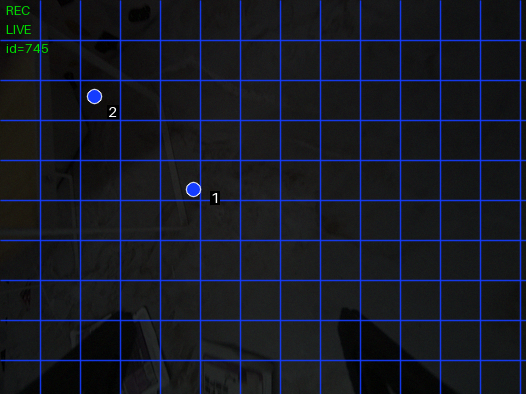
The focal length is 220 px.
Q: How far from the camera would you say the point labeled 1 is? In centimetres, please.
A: 29.4 cm.
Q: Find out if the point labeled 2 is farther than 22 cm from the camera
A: Yes.
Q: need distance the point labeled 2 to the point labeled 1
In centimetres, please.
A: 34.3 cm.
